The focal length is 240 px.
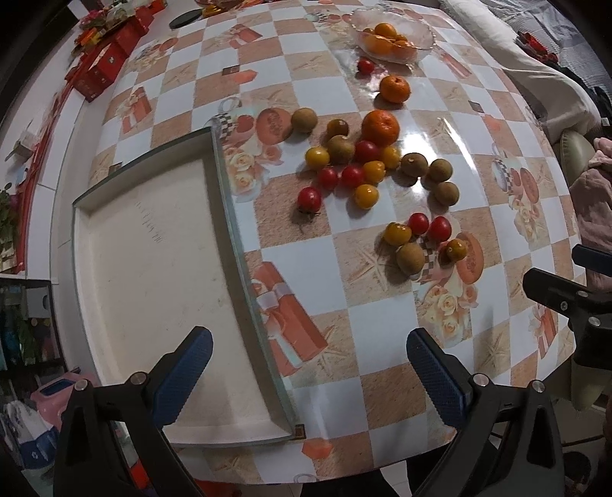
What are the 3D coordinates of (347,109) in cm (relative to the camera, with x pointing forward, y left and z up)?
(21.9, -4.4, 16.7)

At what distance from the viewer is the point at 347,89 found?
22.2 centimetres

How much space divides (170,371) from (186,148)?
0.723ft

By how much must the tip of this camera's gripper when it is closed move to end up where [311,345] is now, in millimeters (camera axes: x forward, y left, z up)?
(68, -4, -40)

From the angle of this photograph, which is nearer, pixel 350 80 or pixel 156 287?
pixel 156 287

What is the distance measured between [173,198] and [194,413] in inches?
8.80

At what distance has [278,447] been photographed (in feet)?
0.607

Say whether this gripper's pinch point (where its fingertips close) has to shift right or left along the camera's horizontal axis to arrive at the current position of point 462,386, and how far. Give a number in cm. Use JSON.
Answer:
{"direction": "right", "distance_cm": 5.3}

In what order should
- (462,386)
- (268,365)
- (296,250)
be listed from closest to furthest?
1. (462,386)
2. (268,365)
3. (296,250)

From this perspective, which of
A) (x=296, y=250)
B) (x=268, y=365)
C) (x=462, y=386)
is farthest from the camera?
(x=296, y=250)

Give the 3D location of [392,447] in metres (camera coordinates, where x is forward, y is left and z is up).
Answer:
(0.182, -0.091, -0.201)

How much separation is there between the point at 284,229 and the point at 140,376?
6.55 inches

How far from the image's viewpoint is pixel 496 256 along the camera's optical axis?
200 millimetres

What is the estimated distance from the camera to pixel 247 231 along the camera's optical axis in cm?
20.9

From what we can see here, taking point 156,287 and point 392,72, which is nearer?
point 156,287

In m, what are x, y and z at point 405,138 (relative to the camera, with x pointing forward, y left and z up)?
(0.215, -0.105, 0.132)

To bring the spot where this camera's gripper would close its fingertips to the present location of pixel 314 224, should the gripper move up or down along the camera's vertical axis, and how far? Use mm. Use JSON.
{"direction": "up", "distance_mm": 66}

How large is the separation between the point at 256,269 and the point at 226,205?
0.061m

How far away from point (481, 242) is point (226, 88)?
350 mm

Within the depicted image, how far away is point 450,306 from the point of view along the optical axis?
0.649ft

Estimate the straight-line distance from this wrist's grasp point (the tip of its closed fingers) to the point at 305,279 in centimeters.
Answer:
7.5

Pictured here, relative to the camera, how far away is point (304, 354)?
19.7cm

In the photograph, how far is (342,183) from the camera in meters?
0.201

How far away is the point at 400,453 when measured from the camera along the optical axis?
0.180 meters

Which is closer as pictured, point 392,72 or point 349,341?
point 349,341

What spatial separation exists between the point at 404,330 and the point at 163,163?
301 millimetres

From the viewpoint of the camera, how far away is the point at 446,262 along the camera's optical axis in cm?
20.2
